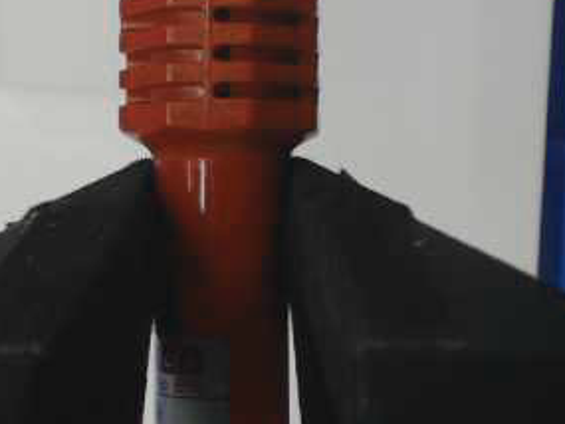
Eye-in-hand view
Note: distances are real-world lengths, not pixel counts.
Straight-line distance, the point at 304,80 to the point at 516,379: 7.6 cm.
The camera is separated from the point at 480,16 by 32.5 cm.
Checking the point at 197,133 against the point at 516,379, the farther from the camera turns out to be the point at 197,133.
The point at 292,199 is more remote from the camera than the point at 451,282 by 4.5 cm.
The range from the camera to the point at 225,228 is 14.9 cm.
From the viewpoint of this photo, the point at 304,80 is 15.1 cm away.
